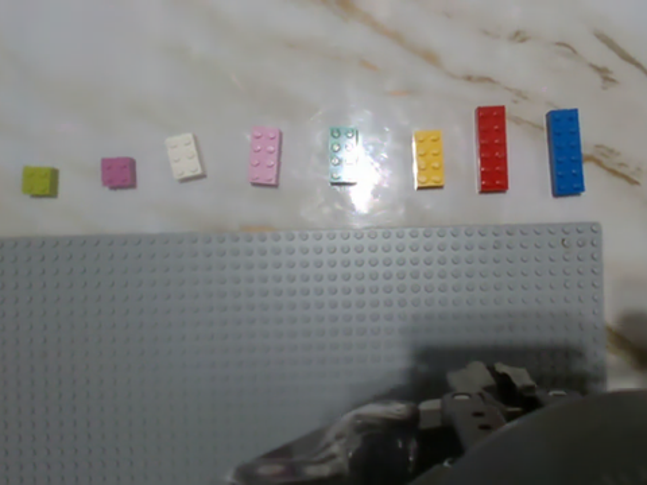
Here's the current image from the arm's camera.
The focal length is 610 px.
how wide is the blue brick, more than 2 inches?
A) No B) Yes
=> A)
How far does the yellow block at (429, 169) lie from the point of view of this shot?
A) 23.4 inches B) 13.6 inches C) 40.2 inches
=> B)
Let me know the length of the blue brick.
A) 0.2 inches B) 1.9 inches C) 0.4 inches D) 0.9 inches
=> B)
